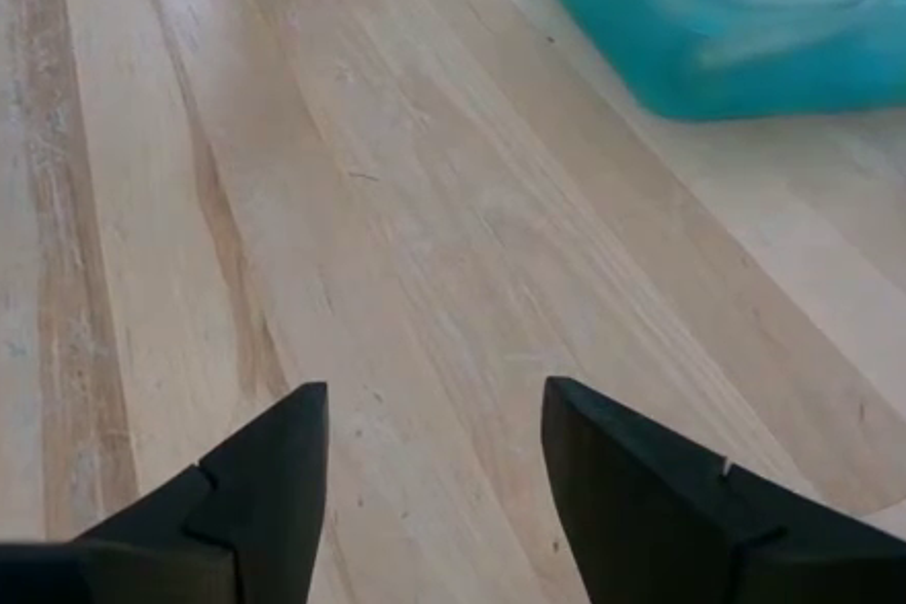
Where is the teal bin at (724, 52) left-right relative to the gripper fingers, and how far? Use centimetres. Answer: 14.6 centimetres right.
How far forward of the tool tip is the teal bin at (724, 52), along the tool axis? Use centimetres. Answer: Approx. 21.5 centimetres.
